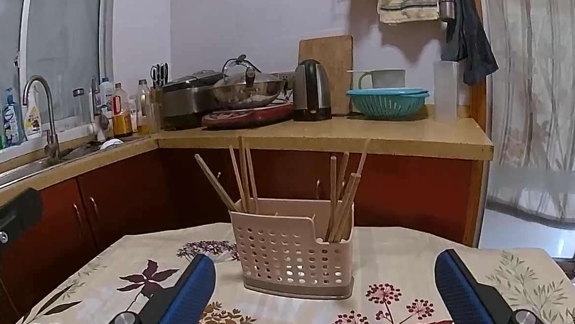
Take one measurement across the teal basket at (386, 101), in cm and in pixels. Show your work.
Actual span ≈ 26.7 cm
Opposite edges: (352, 105), (425, 102)
Span in pixels = √((425 - 352)² + (105 - 102)²) = 73 px
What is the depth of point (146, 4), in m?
1.38
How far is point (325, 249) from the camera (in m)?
0.43
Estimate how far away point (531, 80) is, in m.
1.11
